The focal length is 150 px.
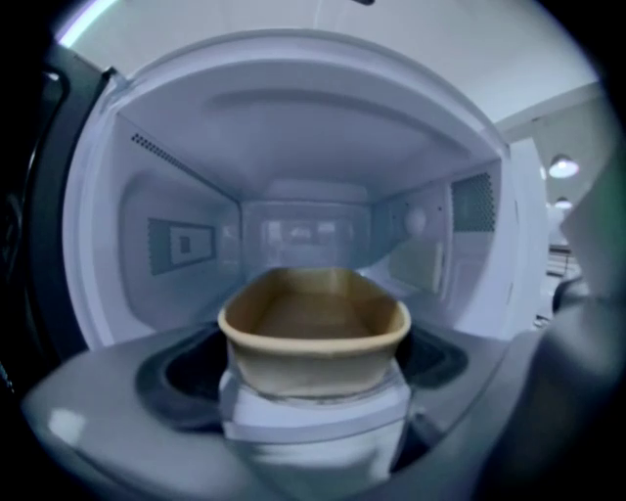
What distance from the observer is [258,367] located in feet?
0.181

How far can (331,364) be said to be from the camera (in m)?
0.053

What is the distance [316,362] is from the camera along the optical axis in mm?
53

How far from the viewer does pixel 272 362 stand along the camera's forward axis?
54 mm

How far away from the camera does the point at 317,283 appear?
0.160 meters

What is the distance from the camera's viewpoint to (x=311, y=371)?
5.5 centimetres

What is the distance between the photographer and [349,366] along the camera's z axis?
0.178ft

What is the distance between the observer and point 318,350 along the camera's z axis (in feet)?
0.169

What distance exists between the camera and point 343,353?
0.170 ft
